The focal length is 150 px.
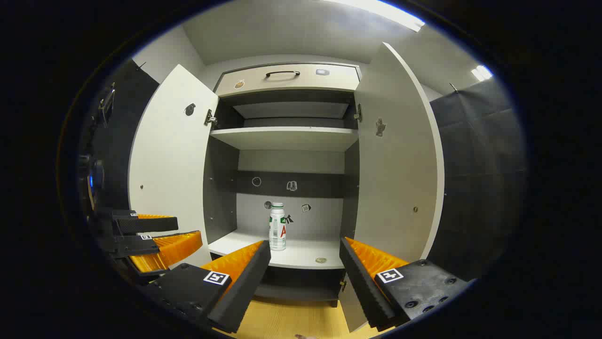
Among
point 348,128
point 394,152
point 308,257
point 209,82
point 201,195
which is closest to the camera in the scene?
point 394,152

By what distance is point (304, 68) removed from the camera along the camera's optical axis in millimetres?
392

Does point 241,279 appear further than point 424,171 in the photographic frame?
No

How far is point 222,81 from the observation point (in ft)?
1.32

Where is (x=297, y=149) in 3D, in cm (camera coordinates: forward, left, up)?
(62.0, 2.0, 11.2)

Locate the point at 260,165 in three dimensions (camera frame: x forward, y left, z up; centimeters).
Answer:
(63.5, 18.2, 3.8)

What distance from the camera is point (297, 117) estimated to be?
0.65m

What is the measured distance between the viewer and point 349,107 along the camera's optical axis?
0.48 metres

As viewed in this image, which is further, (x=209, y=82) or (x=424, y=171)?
(x=209, y=82)

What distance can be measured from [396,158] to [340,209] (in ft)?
1.48

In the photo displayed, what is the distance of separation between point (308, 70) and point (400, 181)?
0.46 meters

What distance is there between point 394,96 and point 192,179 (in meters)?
0.52

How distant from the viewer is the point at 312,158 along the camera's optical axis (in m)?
0.63

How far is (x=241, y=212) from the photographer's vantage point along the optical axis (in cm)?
62.6

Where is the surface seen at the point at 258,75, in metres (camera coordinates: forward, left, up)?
(0.398, 0.149, 0.381)

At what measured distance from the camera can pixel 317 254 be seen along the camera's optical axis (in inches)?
17.67

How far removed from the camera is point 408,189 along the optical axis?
6.91 inches

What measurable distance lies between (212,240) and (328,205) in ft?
1.62

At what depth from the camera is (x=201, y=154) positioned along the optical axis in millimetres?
370

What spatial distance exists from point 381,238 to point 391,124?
23.8 centimetres

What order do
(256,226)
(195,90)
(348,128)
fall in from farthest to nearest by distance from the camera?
(256,226) → (348,128) → (195,90)

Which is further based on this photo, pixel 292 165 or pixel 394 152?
pixel 292 165

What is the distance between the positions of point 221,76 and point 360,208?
28.31 inches
